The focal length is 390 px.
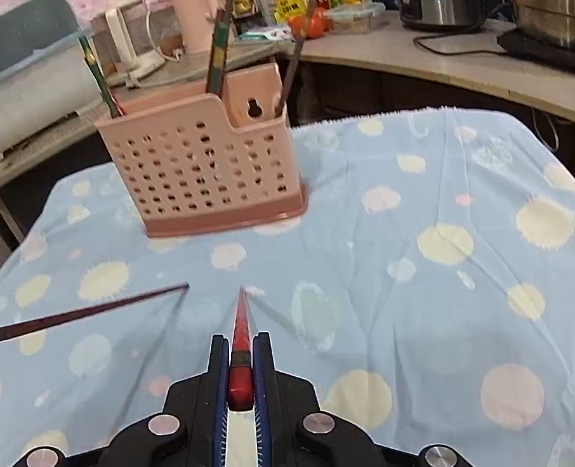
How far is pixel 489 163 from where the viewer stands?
0.407 metres

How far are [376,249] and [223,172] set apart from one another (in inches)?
6.42

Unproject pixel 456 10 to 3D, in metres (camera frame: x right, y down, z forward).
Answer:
(0.448, -0.573, 0.832)

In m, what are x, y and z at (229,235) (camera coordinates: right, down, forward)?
(-0.060, 0.002, 0.406)

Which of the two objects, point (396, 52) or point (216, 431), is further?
point (396, 52)

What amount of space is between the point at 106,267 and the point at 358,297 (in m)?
0.276

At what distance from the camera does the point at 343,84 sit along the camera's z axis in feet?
3.281

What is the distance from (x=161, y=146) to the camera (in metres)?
0.363

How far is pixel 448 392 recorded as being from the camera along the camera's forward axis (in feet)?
0.746

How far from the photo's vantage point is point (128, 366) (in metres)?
0.294

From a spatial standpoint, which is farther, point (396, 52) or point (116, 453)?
point (396, 52)

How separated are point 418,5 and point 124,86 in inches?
31.21

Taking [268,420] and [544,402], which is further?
[544,402]

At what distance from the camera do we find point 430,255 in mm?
325

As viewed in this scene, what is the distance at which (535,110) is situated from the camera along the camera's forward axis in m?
0.546

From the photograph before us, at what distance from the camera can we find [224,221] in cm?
41.6

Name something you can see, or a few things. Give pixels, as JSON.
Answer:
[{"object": "red chopstick", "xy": [242, 333]}]

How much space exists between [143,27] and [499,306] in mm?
1037
